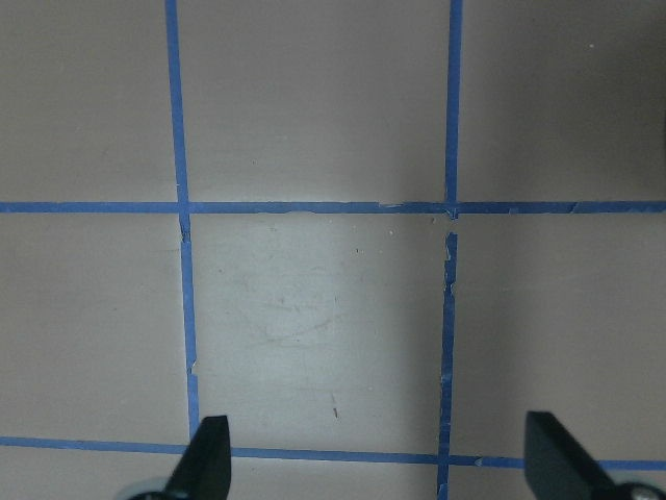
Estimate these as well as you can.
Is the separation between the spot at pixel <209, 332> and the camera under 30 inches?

Yes.

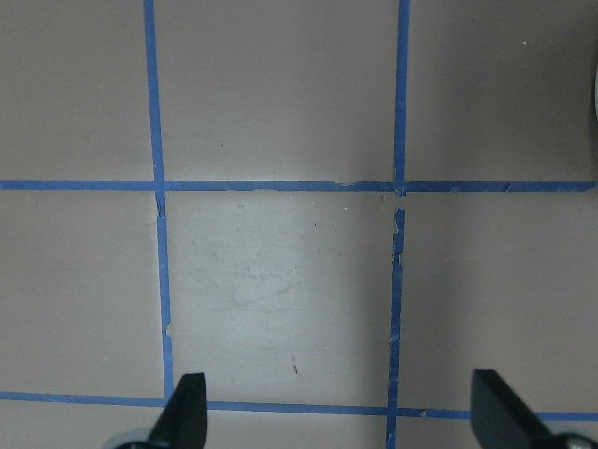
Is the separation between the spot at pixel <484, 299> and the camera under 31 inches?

Yes.

